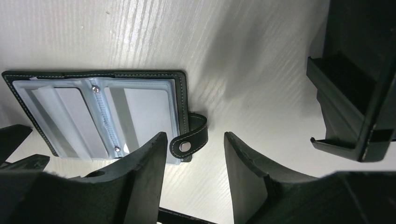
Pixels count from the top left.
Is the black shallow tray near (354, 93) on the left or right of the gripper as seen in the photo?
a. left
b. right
b

